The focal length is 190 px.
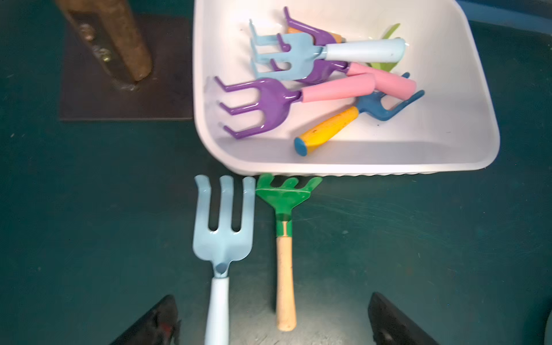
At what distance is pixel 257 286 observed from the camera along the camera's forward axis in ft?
0.721

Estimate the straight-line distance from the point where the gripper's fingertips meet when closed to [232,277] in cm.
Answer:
13.9

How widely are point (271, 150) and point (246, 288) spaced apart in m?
0.153

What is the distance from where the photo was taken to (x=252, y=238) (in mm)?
224

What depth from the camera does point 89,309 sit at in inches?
7.48

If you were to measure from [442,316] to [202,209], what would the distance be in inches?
13.15

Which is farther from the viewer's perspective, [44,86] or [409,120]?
[409,120]

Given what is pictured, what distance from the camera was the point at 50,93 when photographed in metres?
0.221

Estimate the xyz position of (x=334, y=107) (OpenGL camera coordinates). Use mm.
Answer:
(89, 100, -279)

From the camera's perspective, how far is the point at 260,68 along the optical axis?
27.2 centimetres

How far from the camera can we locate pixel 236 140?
0.239m

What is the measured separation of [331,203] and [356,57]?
7.33 inches

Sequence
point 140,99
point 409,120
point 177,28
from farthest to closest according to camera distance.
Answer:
point 409,120
point 177,28
point 140,99

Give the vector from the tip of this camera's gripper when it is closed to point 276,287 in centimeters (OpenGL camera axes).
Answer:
(0.4, -6.4, -12.7)

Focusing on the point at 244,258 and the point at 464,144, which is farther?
the point at 464,144

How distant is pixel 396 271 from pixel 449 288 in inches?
3.34

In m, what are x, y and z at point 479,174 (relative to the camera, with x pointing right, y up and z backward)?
(0.333, 0.011, -0.310)

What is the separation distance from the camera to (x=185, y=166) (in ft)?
0.760

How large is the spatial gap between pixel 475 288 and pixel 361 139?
251 mm

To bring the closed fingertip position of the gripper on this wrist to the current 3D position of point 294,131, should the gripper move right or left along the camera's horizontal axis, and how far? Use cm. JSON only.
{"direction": "right", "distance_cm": 2.9}

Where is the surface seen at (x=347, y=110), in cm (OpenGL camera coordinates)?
(9.9, 8.9, -25.6)

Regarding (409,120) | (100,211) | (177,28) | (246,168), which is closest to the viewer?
(246,168)

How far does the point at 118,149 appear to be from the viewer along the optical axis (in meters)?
0.223

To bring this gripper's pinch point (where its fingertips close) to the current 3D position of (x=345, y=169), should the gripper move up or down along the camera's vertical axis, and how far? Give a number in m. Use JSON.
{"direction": "up", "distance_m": 0.062}

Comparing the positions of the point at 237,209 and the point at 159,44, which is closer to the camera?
the point at 237,209

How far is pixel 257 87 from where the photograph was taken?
0.820ft

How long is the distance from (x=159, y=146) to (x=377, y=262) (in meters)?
0.303
